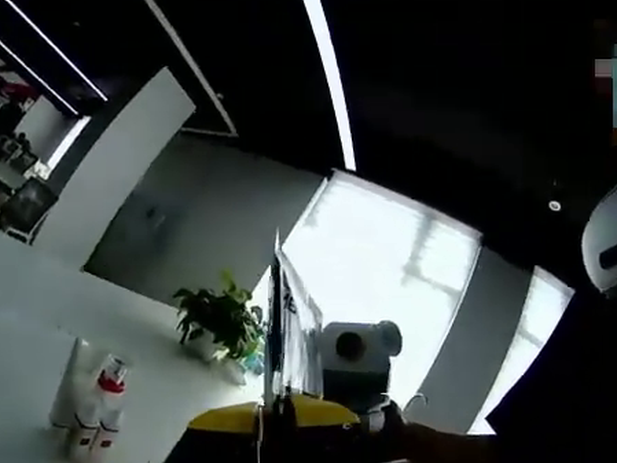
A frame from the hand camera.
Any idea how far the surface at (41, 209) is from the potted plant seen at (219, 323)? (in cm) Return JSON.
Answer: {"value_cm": 169.2}
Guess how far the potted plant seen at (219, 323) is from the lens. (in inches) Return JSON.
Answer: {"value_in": 41.0}
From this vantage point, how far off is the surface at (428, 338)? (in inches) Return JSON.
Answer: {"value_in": 88.8}
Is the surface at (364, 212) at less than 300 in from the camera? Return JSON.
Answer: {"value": true}
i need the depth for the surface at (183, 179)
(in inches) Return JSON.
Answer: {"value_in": 137.1}
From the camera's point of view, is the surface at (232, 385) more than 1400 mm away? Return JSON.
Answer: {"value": false}
